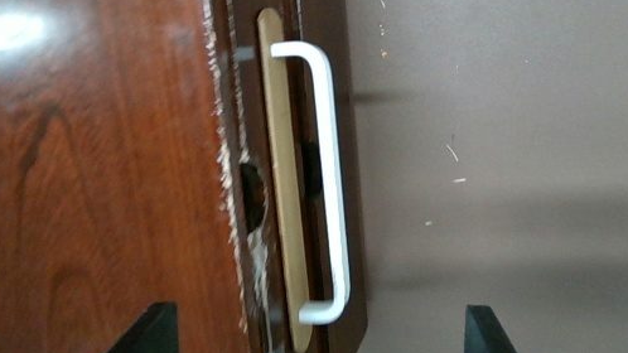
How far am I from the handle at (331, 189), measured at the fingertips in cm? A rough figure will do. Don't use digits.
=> Twelve centimetres
